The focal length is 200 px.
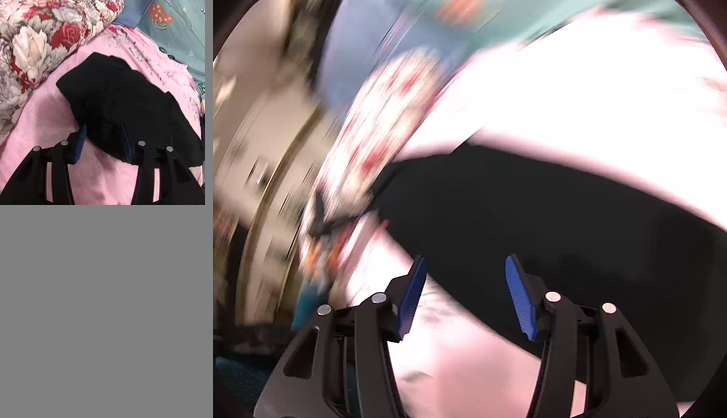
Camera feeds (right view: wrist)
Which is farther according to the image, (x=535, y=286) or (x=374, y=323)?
(x=535, y=286)

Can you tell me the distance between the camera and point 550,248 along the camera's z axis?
18.1 centimetres

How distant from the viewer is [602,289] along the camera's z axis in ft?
0.431

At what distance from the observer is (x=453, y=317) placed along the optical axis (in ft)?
0.658

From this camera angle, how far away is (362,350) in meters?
0.049

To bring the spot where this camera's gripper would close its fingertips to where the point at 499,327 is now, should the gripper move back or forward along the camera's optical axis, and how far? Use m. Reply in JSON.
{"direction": "forward", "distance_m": 0.039}

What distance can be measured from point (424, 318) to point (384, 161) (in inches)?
17.92

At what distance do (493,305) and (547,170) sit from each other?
6.52 inches

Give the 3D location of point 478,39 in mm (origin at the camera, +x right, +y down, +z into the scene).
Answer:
(36, -592, 497)

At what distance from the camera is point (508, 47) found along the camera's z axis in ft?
1.282

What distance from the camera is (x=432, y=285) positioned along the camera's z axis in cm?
24.3

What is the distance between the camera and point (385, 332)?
67 mm

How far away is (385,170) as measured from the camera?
0.473m

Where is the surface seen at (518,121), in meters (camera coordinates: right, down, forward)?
(0.084, -0.147, 0.297)

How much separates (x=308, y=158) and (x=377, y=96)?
81.97 inches

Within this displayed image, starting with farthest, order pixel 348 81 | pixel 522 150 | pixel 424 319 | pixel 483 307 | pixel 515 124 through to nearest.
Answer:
1. pixel 348 81
2. pixel 515 124
3. pixel 522 150
4. pixel 424 319
5. pixel 483 307

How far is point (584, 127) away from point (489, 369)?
30.6 centimetres

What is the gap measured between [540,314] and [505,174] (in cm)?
21.0

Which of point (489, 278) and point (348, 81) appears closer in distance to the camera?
point (489, 278)

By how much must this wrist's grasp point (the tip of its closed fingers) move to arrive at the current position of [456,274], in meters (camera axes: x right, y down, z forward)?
(-0.015, 0.040, 0.101)

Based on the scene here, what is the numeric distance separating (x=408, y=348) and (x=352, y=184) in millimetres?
462

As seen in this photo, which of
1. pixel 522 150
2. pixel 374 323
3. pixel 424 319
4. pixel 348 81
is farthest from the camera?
pixel 348 81

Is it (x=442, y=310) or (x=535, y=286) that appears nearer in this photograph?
(x=535, y=286)

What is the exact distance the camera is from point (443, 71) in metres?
0.568

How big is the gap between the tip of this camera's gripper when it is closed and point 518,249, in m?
0.088

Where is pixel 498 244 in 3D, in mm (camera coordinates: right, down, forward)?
(35, 38, 218)

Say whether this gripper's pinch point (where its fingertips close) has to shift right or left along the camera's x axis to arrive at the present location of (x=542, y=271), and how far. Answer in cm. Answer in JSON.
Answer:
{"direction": "right", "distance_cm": 7.0}
